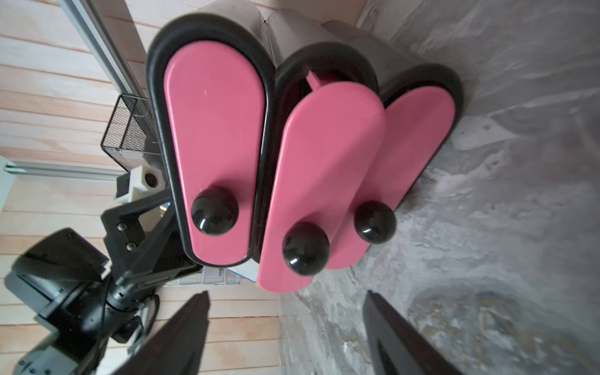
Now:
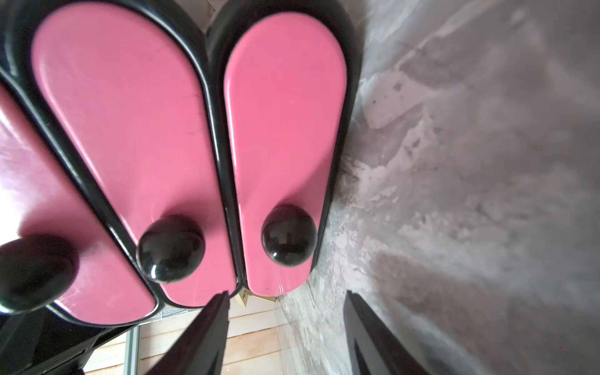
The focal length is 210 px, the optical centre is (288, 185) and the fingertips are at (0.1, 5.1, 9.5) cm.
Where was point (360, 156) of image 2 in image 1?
[441, 166]
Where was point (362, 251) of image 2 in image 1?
[428, 231]
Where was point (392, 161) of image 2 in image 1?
[472, 171]
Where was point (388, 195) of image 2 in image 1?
[464, 193]
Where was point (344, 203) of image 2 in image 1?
[415, 198]
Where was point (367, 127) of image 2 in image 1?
[452, 147]
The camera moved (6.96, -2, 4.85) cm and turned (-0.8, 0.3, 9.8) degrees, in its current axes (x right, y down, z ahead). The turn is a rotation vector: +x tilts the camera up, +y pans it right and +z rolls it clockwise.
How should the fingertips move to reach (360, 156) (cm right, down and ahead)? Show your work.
In image 1: (441, 166)
Lens distortion: small
Without the rotation = (441, 166) rotated by (0.8, -0.3, -9.8) degrees = (434, 137)
Disparity in x = 434 − 360 = 74 px
Pixels from centre = 434 − 288 = 146 px
Depth = (focal length × move right − pixels from centre × move ahead) / disparity = (210 × 6.96 − 146 × 4.85) / 74 = (1461.6 − 708.1) / 74 = 753.5 / 74 = 10.2 cm
Right of the camera = (x − centre x) × depth / focal length = (360 − 288) × 10.2 / 210 = 3.5 cm
Down from the camera = (y − centre y) × depth / focal length = (156 − 185) × 10.2 / 210 = -1.4 cm
From the fingertips = (right, down, depth) − fingertips = (3.5, -1.4, 10.2) − (0.1, 5.1, 9.5) = (3.4, -6.5, 0.7) cm
Would the fingertips close on that exact spot? no
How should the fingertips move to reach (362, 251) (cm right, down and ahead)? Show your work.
In image 1: (428, 231)
Lens distortion: small
Without the rotation = (428, 231) rotated by (0.8, -0.3, -9.8) degrees = (432, 204)
Disparity in x = 432 − 362 = 70 px
Pixels from centre = 432 − 288 = 144 px
Depth = (focal length × move right − pixels from centre × move ahead) / disparity = (210 × 6.96 − 144 × 4.85) / 70 = (1461.6 − 698.4) / 70 = 763.2 / 70 = 10.9 cm
Right of the camera ≈ 3.8 cm
Down from the camera ≈ 3.2 cm
From the fingertips = (right, down, depth) − fingertips = (3.8, 3.2, 10.9) − (0.1, 5.1, 9.5) = (3.7, -1.9, 1.4) cm
Would the fingertips close on that exact spot? no
